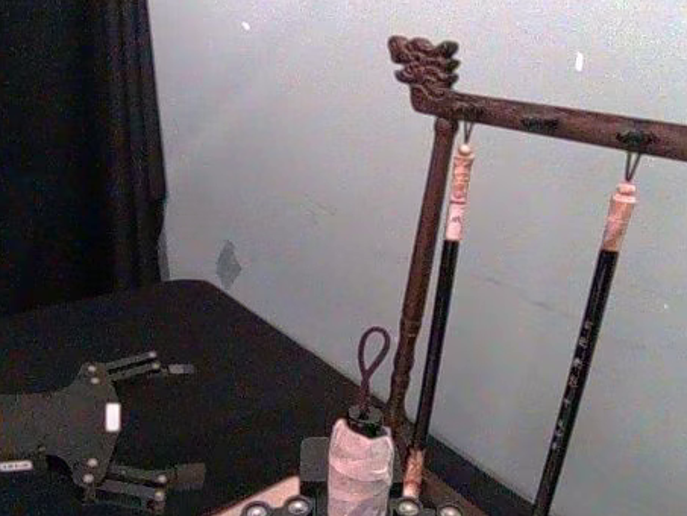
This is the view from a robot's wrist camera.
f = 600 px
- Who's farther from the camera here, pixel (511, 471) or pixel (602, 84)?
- Pixel (511, 471)
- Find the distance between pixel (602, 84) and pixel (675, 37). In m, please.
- 0.050 m
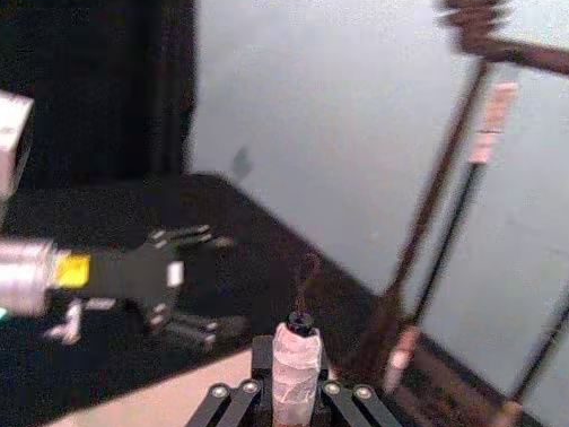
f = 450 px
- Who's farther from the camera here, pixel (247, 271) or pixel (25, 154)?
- Pixel (247, 271)
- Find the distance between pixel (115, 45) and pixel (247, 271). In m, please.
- 0.525 m
